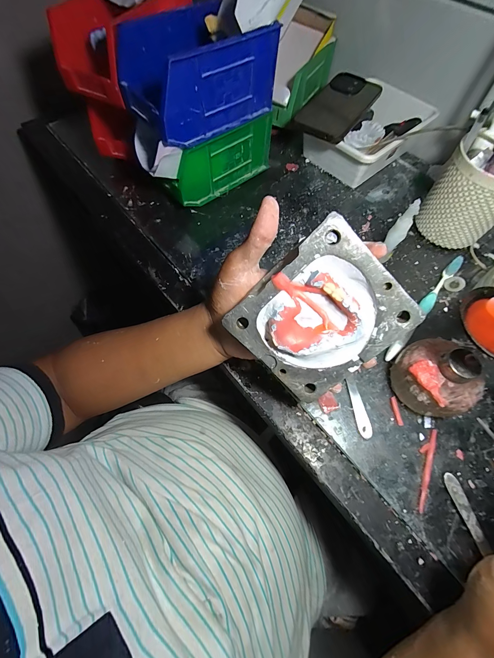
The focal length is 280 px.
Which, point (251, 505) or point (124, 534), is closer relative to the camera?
point (124, 534)

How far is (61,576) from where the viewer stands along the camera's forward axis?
17.8 centimetres

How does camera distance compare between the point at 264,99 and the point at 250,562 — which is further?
the point at 264,99

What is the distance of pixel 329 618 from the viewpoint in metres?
0.38

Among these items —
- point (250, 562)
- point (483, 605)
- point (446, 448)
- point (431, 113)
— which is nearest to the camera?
point (483, 605)

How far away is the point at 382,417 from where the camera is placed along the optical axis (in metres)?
0.30

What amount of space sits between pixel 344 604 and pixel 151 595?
318mm

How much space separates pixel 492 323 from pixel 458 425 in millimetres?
120

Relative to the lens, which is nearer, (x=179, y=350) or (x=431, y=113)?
(x=179, y=350)

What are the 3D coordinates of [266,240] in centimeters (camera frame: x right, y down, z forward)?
(1.7, -7.7, 24.3)

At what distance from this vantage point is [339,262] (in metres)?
0.22

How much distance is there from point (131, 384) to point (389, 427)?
11.24 inches

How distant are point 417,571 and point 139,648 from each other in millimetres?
226

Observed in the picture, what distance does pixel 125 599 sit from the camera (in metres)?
0.19

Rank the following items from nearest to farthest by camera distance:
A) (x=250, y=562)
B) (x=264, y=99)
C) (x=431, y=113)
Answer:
(x=250, y=562) < (x=264, y=99) < (x=431, y=113)

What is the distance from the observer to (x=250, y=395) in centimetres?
30.9

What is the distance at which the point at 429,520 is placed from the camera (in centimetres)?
25.7

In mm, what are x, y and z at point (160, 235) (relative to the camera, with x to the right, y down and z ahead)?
(-122, -132, 397)

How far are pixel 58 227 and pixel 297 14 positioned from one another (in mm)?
670

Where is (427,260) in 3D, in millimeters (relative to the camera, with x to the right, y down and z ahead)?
(248, -94, 385)

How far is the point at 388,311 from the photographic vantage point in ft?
0.75

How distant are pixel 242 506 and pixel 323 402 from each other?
132 millimetres

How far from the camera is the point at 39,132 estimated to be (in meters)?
0.52
